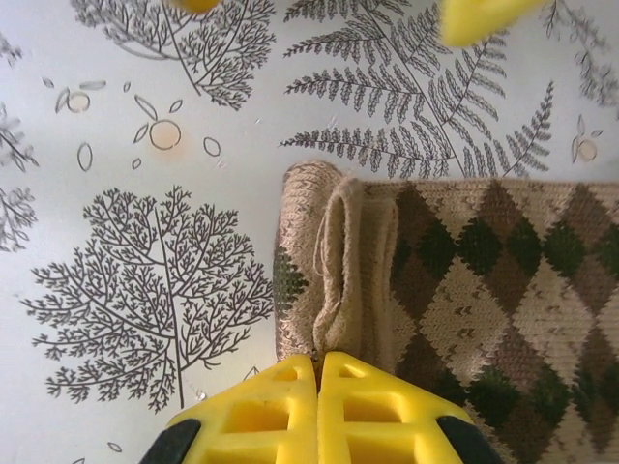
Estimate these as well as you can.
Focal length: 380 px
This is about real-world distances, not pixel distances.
Between the spot at column 234, row 166 and the spot at column 385, row 48, how far is it? No need to be exact. Answer: 7 centimeters
Is the spot at column 469, row 316 at less than 5 centimeters from the camera? Yes or no? Answer: no
Distance, the spot at column 469, row 316 to the spot at column 568, row 339? No need to be exact. Answer: 3 centimeters
Tell me the distance from the viewpoint to the spot at column 141, row 337. No need to be exact. Answer: 10 centimeters
So how far away from us is the spot at column 74, row 120 in this picture? No need to be exact. Answer: 11 centimeters
how far away is the spot at column 234, row 166 from the camera in this shot
No need to be exact. Answer: 11 centimeters
